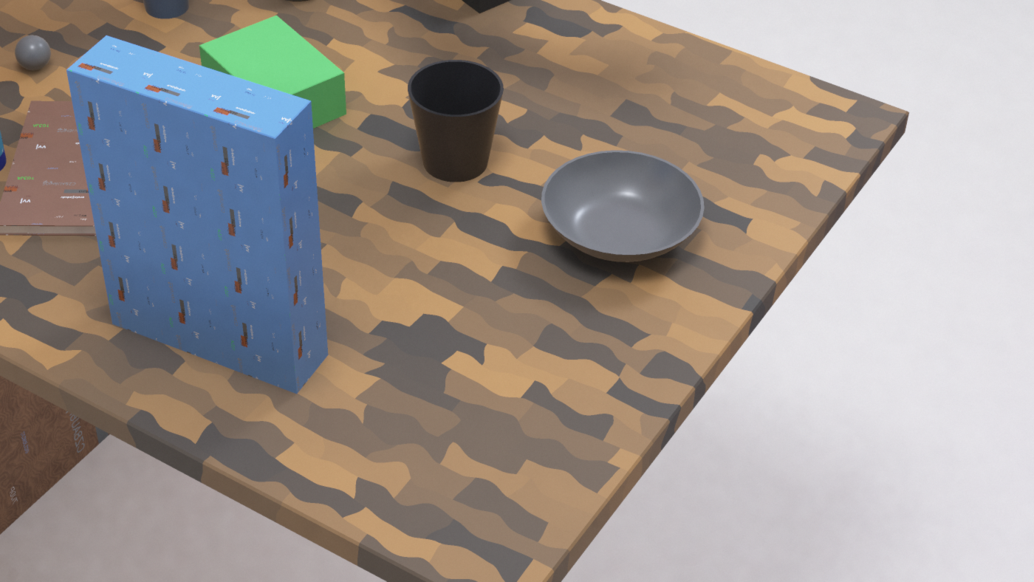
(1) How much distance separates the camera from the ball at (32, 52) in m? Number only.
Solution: 1.78
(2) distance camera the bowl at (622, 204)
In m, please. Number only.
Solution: 1.67
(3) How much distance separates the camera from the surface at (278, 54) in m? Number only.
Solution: 1.75
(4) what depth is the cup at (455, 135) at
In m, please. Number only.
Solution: 1.64
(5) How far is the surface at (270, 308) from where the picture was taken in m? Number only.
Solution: 1.42
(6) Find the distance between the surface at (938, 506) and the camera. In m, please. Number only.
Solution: 2.55
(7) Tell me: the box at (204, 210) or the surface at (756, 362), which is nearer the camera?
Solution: box at (204, 210)
